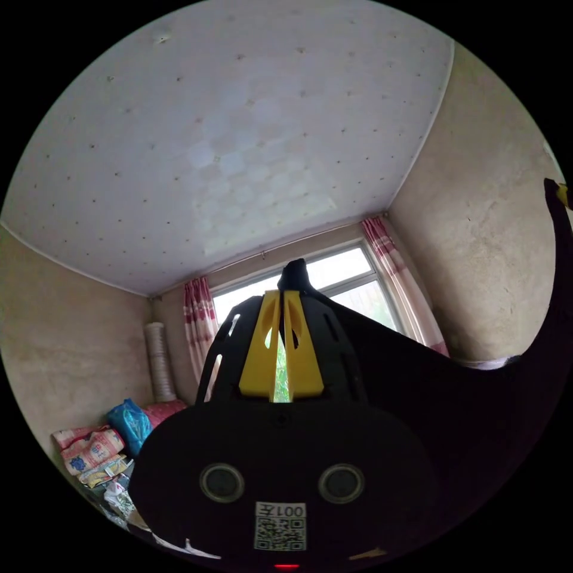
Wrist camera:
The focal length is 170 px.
Pick the nearer of the point at x=365, y=213 and the point at x=412, y=327.
[A] the point at x=365, y=213
[B] the point at x=412, y=327
Answer: B
How far into the scene is the point at x=178, y=365, counting from the camera?
[A] 447 cm
[B] 1367 cm
[C] 255 cm
[D] 781 cm
Answer: C
What's the camera's distance to the point at x=150, y=258?
[A] 104 cm
[B] 191 cm
Answer: B
How far does the camera sit from the point at x=227, y=263?
[A] 630 cm
[B] 289 cm
Answer: B
Depth estimate for the point at x=190, y=274, please.
[A] 276 cm
[B] 1250 cm
[C] 457 cm
[D] 756 cm
Answer: A
